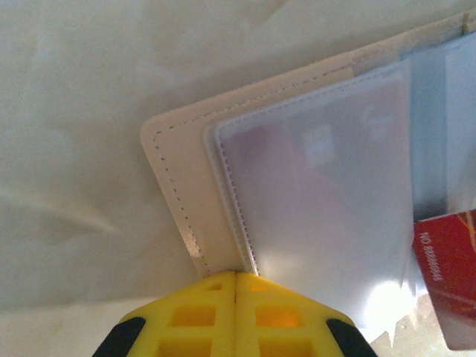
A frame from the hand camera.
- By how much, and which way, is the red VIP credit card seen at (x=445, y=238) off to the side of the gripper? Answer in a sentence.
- The left/right gap between the gripper fingers and the red VIP credit card seen at (x=445, y=238) measures 2.9 in to the right.
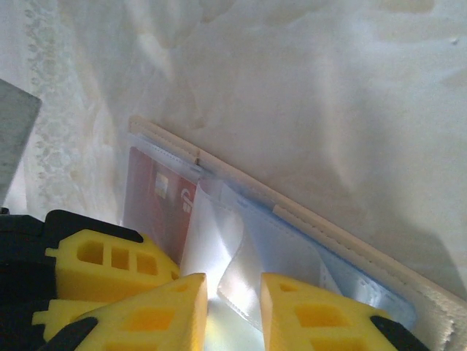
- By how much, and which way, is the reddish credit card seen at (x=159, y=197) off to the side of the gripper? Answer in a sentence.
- The left/right gap between the gripper fingers and the reddish credit card seen at (x=159, y=197) measures 1.5 in to the left.
